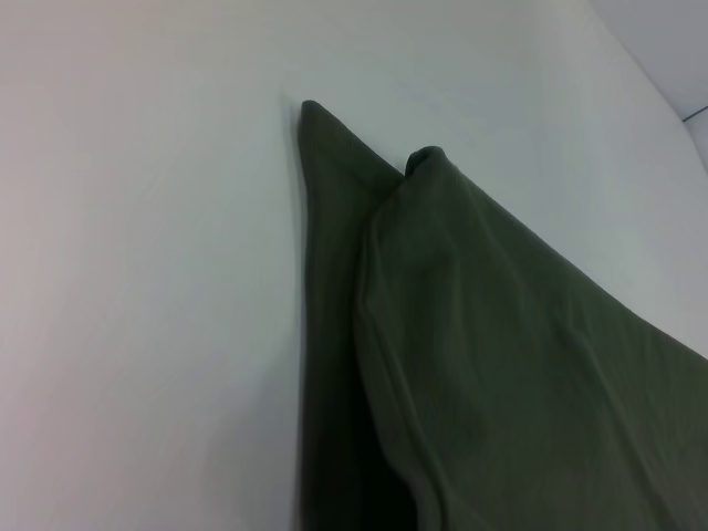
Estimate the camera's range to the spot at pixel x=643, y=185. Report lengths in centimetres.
About 72.9cm
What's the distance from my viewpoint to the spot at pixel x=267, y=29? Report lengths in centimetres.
About 30.7cm
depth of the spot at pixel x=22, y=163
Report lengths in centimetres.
About 18.2cm
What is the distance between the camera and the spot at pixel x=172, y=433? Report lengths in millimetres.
About 177mm
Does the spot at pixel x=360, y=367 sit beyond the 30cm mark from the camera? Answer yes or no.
No
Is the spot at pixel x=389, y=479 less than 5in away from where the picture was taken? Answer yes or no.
No
